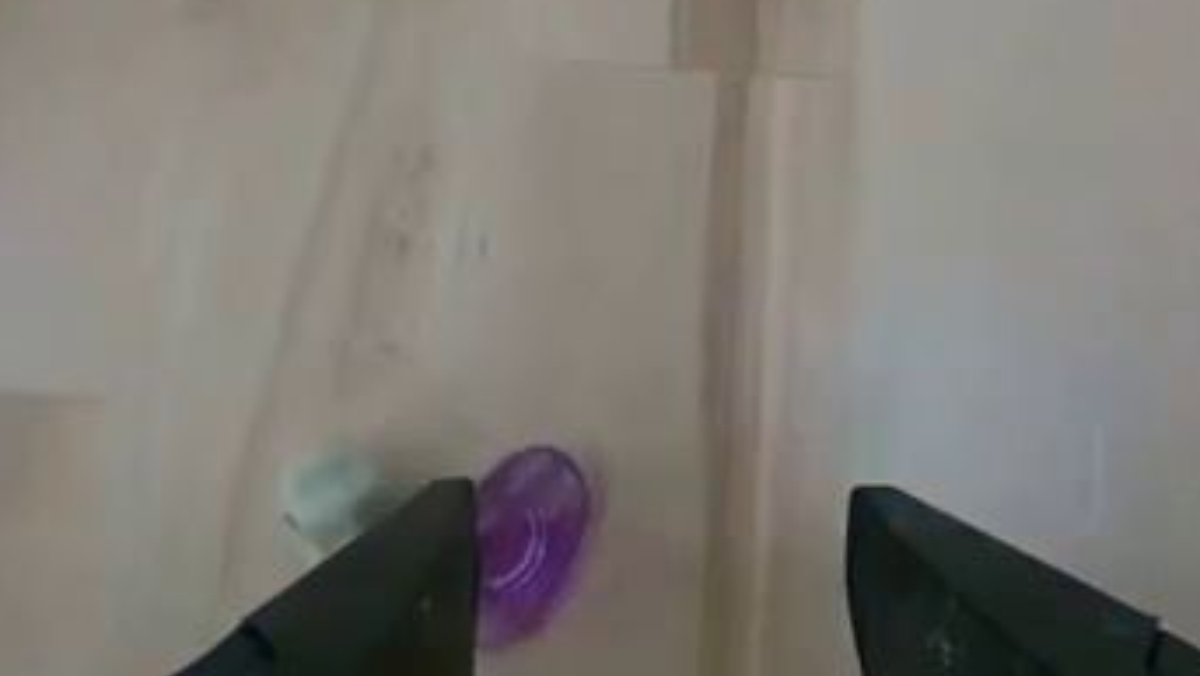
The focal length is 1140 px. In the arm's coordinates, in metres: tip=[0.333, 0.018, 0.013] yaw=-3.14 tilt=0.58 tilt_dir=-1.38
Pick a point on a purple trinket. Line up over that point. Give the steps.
Purple trinket: at (526, 537)
Spot straight below the gripper: (674, 542)
Gap right in the picture ≈ -0.017 m
Gap up in the picture ≈ 0.001 m
Picture right, in the arm's axes = (cos(yaw), sin(yaw)) = (cos(-3.14), sin(-3.14)) = (-1.000, -0.002)
Picture up, in the arm's axes = (-sin(yaw), cos(yaw)) = (0.002, -1.000)
Move = gap right × picture right + gap up × picture up = -0.017 × (-1.000, -0.002) + 0.001 × (0.002, -1.000) = (0.017, -0.001) m
Target = tip + move = (0.333, 0.018) + (0.017, -0.001) = (0.350, 0.017) m
Distance to move = √(0.017² + (-0.001)²) = 0.017 m
Lined up before moving (within 0.02 m)? 0.017 < 0.02, so yes
